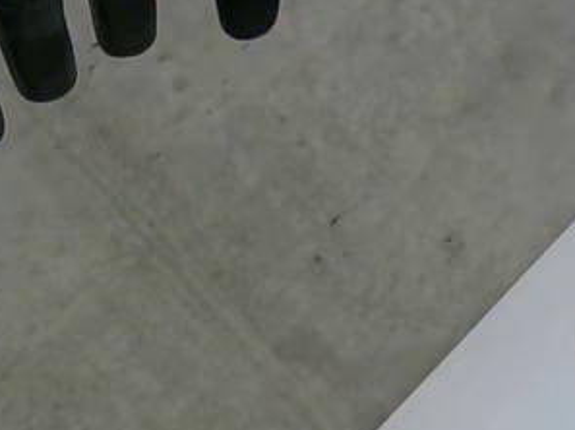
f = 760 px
Compute the depth of point (70, 392) in camera coordinates. Report lengths in centimeters. Answer in JSON. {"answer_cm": 62}
What depth does the camera see point (148, 115) at? Report lengths in centimeters. Answer in JSON. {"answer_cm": 69}
Is point (539, 59) further back in the scene than point (6, 177)? Answer in JSON. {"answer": true}
Find the distance between point (333, 370) and the camera. Report lengths in centimeters. Answer in JSON. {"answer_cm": 69}
i need the depth for point (204, 388)
Report lengths in centimeters. Answer in JSON. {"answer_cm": 65}
